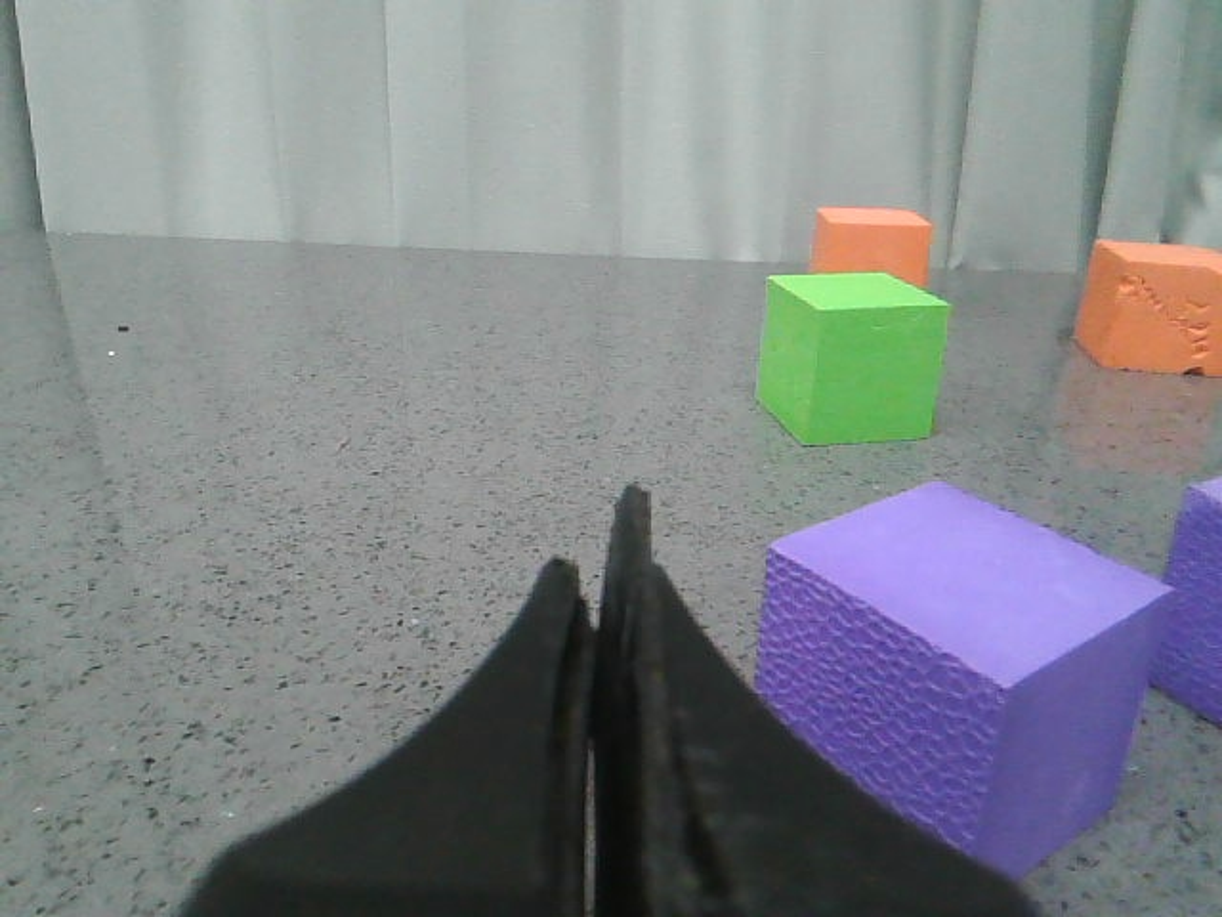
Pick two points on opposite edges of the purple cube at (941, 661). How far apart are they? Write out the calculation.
True span ≈ 8.3 cm
Endpoints: (766, 580), (1126, 747)
Span in pixels = √((1126 - 766)² + (747 - 580)²) = 397 px
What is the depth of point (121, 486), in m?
0.355
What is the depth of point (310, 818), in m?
0.062
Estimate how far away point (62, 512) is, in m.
0.335
